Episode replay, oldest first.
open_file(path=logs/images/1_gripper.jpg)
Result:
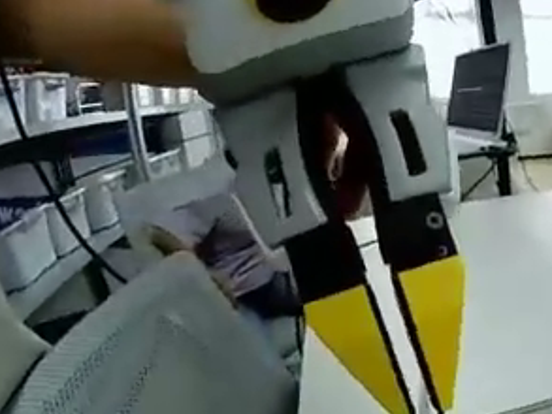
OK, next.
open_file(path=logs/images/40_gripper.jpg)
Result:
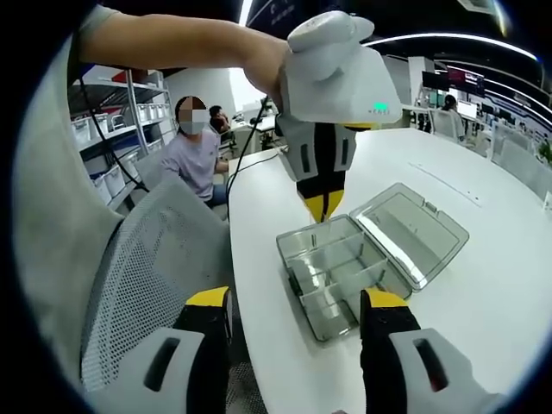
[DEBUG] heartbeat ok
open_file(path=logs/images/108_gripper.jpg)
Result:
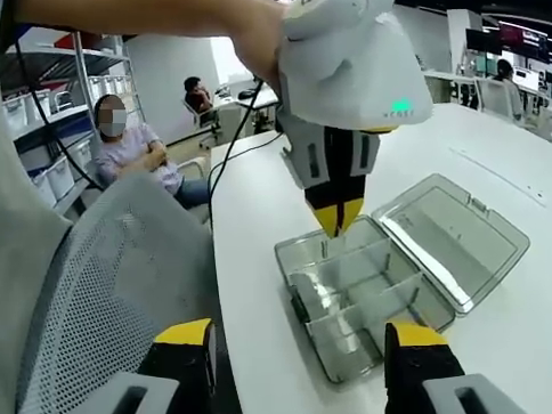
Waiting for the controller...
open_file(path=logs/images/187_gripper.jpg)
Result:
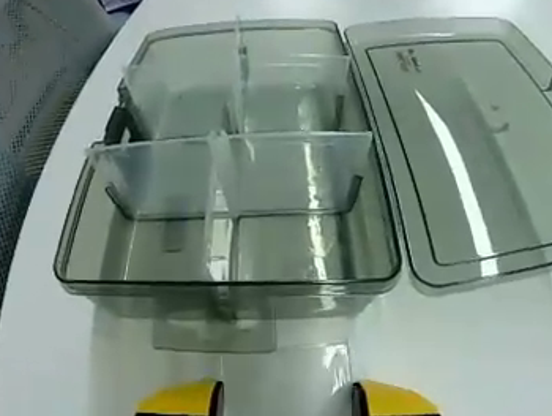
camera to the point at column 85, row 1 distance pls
10.0 inches

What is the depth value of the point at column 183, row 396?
3.3 inches

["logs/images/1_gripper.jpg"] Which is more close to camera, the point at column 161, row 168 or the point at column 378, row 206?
the point at column 378, row 206

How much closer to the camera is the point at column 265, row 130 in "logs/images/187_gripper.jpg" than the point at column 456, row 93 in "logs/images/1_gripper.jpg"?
32.2 inches

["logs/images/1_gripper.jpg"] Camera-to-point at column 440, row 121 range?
5.0 inches

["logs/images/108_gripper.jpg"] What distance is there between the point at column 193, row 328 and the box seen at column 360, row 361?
6.3 inches

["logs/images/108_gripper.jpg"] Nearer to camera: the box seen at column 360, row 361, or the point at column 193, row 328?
the point at column 193, row 328

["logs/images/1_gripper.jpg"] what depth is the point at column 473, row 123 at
35.2 inches

